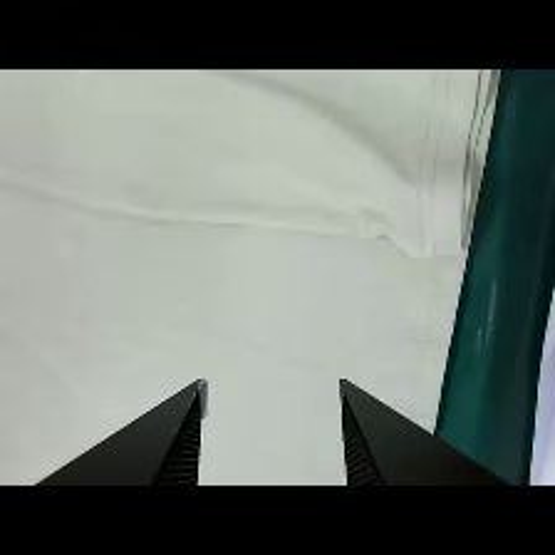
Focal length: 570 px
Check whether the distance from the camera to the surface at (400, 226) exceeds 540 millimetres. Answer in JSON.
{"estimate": false}

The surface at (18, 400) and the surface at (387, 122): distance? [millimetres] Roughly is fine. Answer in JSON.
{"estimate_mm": 295}

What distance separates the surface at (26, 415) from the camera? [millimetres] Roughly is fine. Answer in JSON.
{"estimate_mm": 393}

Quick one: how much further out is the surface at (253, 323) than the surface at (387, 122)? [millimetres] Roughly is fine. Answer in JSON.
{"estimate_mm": 46}

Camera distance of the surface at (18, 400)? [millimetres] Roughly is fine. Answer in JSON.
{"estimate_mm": 392}

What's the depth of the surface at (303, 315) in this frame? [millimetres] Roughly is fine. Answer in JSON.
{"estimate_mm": 324}

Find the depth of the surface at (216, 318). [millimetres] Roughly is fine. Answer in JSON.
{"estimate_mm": 339}

